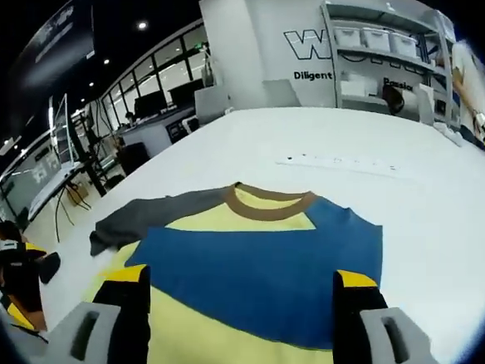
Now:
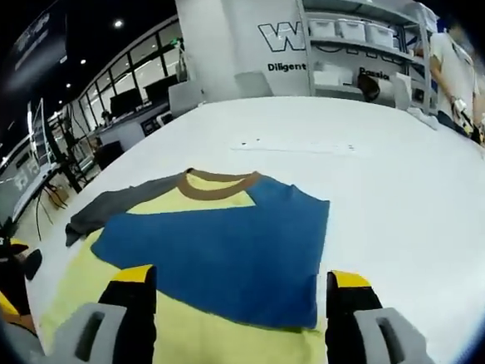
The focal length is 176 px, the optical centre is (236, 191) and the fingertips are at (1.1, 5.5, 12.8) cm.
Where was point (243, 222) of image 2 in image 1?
[301, 246]
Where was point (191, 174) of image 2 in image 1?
[240, 189]
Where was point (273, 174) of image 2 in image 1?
[325, 195]
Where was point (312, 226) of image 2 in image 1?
[368, 253]
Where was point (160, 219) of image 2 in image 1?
[207, 238]
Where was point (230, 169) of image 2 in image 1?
[278, 186]
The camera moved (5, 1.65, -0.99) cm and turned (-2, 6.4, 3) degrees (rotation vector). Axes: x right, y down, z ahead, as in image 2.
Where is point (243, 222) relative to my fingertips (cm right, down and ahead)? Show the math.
In image 1: (301, 246)
Lens distortion: too large to triangulate
Depth by eye ~ 19.7 cm
Right of the camera = (x - centre x) * depth / focal length = (243 - 236) * 19.7 / 176 = 0.8 cm
Down from the camera = (y - centre y) * depth / focal length = (222 - 191) * 19.7 / 176 = 3.5 cm
Offset = (right, down, depth) - fingertips = (0.8, 3.5, 19.7) - (1.1, 5.5, 12.8) = (-0.3, -2.0, 6.9) cm
Between the fingers? no
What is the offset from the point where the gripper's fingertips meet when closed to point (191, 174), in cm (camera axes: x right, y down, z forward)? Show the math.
In image 1: (240, 189)
Lens distortion: small
Without the rotation = (240, 189) rotated by (2, -6.4, -3) degrees = (220, 183)
Shift in x = 220 - 191 = 29 px
Pixels from centre = 220 - 236 = -16 px
Depth = (focal length * move right - pixels from centre * move ahead) / shift = (176 * 5 - (-16) * (-0.99)) / 29 = (880 - 15.84) / 29 = 864.16 / 29 = 29.8 cm
Right of the camera ~ -7.8 cm
Down from the camera ~ -2.9 cm
Offset = (right, down, depth) - fingertips = (-7.8, -2.9, 29.8) - (1.1, 5.5, 12.8) = (-8.9, -8.4, 17.0) cm
Between the fingers? no
